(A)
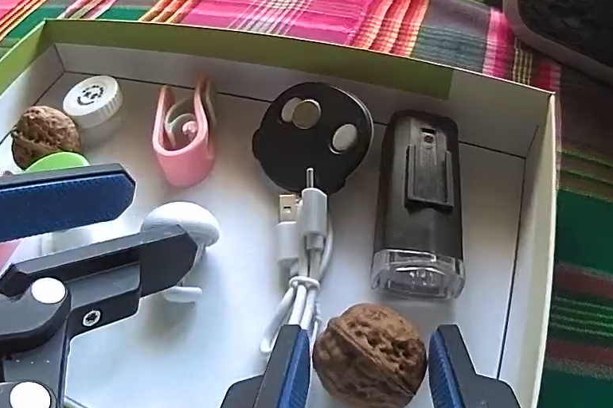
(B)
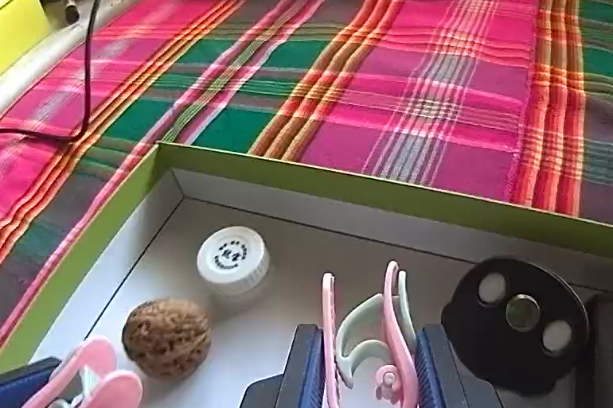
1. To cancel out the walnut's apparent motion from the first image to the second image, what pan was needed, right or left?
left
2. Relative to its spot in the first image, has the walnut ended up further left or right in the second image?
left
